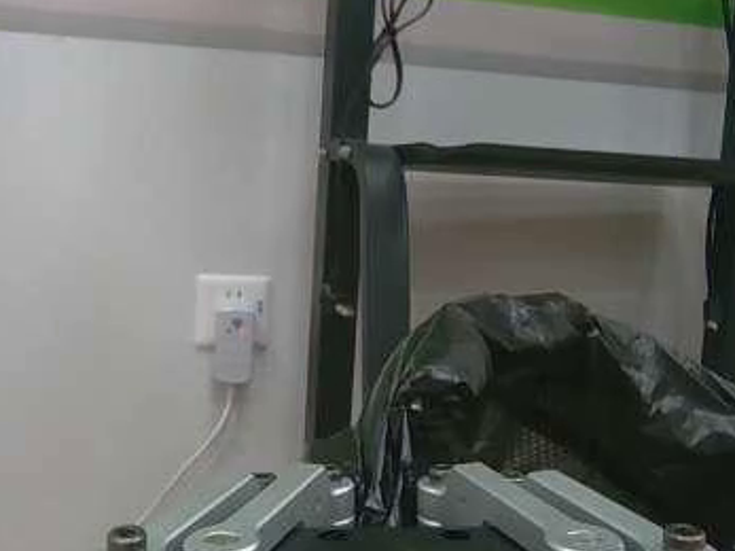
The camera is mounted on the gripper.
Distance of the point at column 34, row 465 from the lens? About 92.0cm
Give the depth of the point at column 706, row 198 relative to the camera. About 114.1cm
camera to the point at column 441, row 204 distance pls About 102.6cm
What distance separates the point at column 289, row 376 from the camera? About 99.6cm
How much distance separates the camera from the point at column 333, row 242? About 84.5cm
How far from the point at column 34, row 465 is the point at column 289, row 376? About 30.3cm
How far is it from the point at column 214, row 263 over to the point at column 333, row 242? About 17.9cm
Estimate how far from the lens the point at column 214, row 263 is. About 95.3cm
